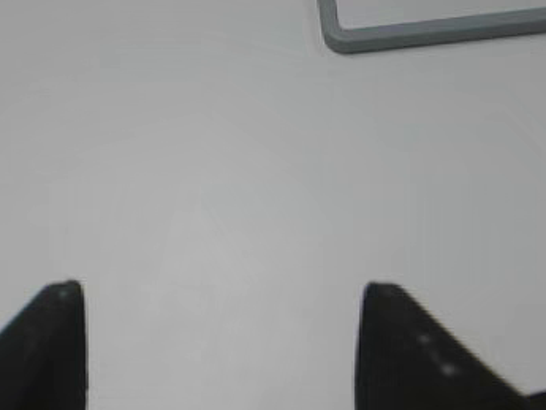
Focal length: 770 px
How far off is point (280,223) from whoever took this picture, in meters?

Somewhere near 0.363m.

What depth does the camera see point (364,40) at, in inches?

About 15.0in from the camera.

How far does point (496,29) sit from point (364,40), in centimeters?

About 6.4cm, straight-line.

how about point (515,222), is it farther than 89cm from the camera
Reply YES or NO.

NO

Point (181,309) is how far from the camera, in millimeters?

That's 352mm.

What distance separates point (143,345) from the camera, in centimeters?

34.7cm or so.

